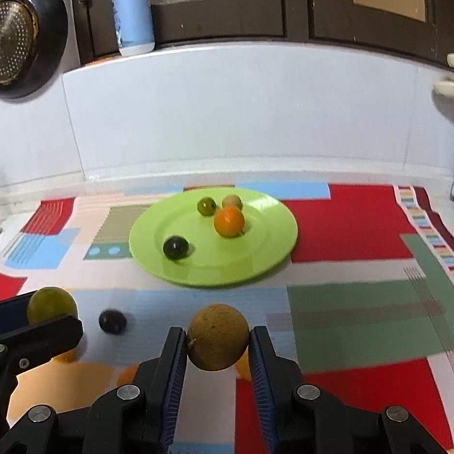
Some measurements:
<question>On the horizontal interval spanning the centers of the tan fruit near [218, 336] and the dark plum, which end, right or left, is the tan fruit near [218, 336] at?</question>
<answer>right</answer>
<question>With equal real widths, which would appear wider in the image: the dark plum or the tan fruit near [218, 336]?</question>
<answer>the tan fruit</answer>
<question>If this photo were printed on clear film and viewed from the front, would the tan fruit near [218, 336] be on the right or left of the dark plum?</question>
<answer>right</answer>
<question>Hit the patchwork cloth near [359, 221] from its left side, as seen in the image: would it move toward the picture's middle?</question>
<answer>no</answer>
